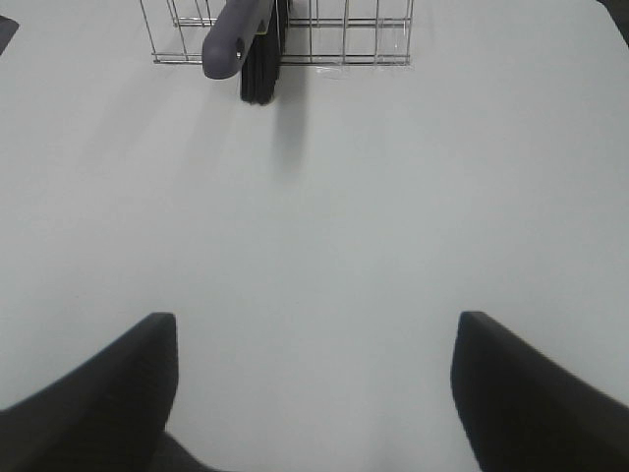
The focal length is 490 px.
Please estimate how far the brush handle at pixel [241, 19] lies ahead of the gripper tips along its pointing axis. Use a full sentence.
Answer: The forward distance from the fingertips along the tool axis to the brush handle at pixel [241, 19] is 31.5cm.
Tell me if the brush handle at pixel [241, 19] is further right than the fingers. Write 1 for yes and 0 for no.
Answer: 0
